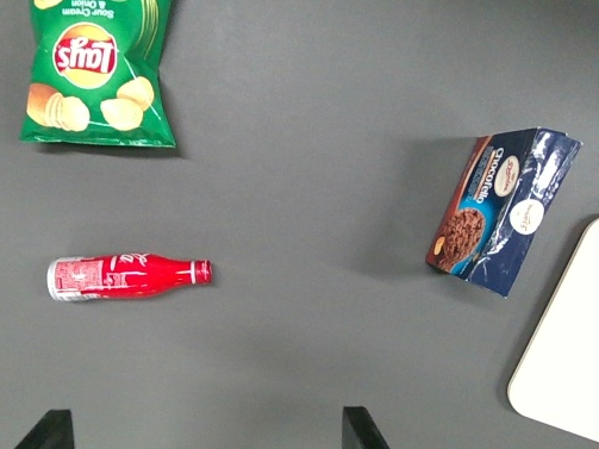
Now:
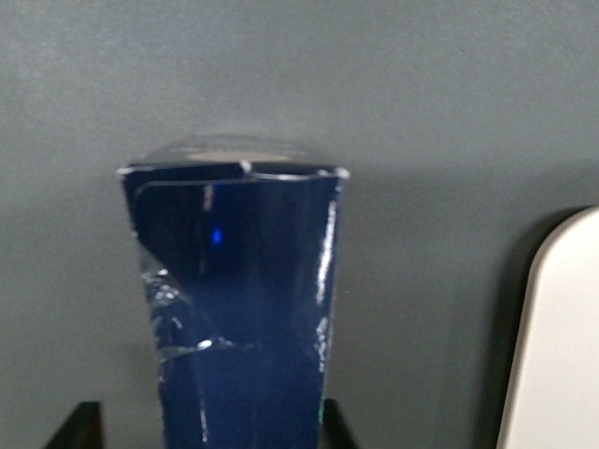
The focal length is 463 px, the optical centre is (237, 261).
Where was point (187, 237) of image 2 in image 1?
out of view
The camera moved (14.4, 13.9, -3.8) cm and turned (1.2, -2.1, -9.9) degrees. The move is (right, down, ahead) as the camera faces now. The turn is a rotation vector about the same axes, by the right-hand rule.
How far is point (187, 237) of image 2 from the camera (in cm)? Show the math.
In image 1: out of view, so can't triangulate
Depth ≈ 11.2 cm
